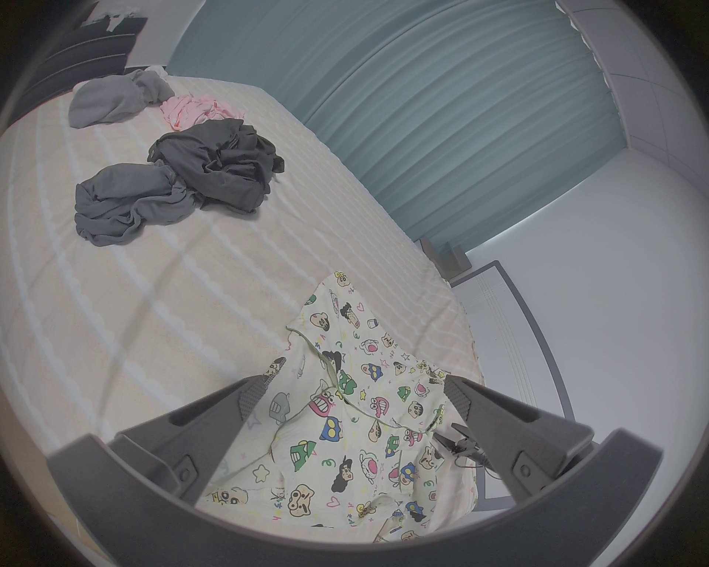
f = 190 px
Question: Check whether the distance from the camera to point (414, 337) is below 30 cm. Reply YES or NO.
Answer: NO

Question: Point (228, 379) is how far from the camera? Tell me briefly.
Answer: Point (228, 379) sits about 20.3 cm away.

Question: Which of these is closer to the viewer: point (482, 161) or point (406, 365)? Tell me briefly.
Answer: Point (406, 365), by the look of it.

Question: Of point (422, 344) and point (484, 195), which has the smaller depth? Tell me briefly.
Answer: point (422, 344)

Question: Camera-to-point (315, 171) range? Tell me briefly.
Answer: Somewhere near 70.3 cm.

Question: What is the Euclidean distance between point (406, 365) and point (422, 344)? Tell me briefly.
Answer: Somewhere around 15.9 cm.

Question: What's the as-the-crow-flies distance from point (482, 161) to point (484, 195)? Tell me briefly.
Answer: Roughly 27.9 cm.

